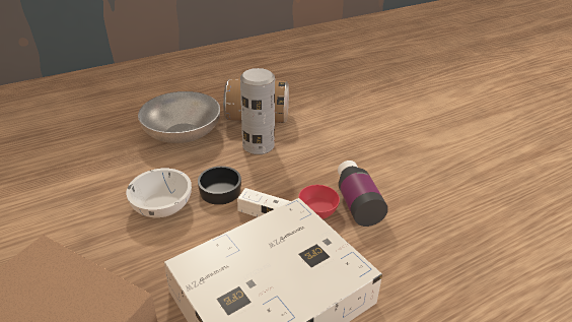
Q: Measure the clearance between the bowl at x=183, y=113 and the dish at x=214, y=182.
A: 7.5 centimeters
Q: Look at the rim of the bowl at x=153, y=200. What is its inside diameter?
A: 7.8 centimeters
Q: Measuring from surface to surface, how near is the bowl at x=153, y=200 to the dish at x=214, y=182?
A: 1.2 centimeters
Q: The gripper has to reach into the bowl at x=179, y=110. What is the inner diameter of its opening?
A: 13.2 centimeters
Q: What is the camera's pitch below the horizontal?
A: 37°
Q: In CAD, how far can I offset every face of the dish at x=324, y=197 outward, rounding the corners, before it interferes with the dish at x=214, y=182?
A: 8.7 centimeters
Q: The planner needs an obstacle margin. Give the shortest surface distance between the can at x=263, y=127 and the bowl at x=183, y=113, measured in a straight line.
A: 4.5 centimeters
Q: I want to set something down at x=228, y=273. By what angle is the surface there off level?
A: 0°
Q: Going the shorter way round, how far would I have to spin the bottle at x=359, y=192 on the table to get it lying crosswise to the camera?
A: 77°
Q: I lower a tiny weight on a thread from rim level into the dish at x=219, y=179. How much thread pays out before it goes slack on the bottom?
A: 1.8 centimeters
